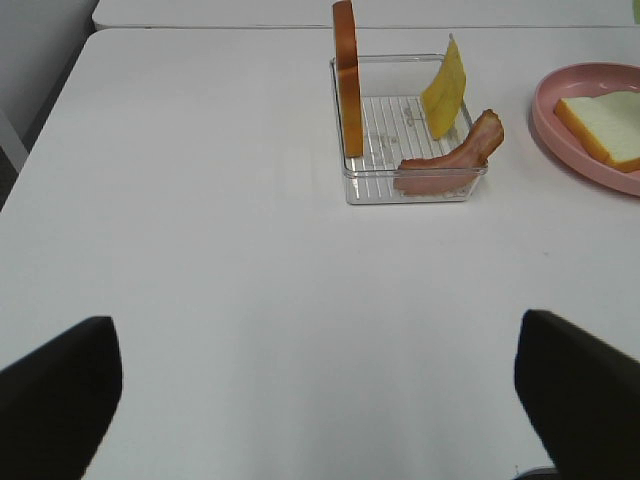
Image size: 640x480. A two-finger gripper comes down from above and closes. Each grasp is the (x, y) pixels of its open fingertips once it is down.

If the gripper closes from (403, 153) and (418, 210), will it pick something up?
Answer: Yes

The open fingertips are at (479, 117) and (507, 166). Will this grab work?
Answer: No

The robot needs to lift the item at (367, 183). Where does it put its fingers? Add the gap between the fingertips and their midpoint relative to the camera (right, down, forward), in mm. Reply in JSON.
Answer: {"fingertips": [[410, 154], [423, 208]], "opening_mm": 74, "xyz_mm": [97, -37, 485]}

